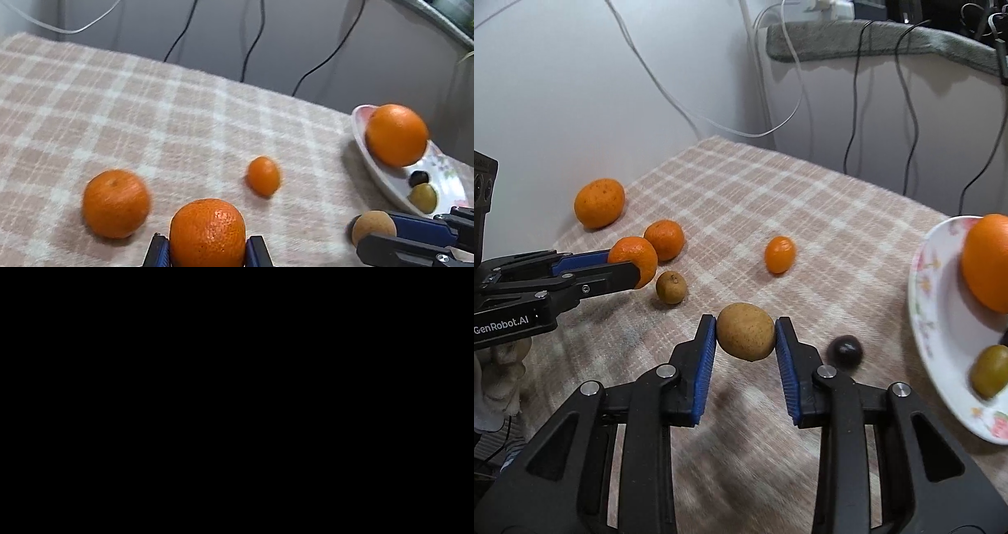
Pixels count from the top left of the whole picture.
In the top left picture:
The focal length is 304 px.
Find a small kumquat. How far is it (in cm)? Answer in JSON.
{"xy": [263, 175], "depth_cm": 21.5}
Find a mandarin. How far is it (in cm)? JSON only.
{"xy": [208, 241], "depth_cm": 10.9}
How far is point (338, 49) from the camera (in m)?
0.471
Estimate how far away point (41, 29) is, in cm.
38.8
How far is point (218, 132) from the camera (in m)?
0.256
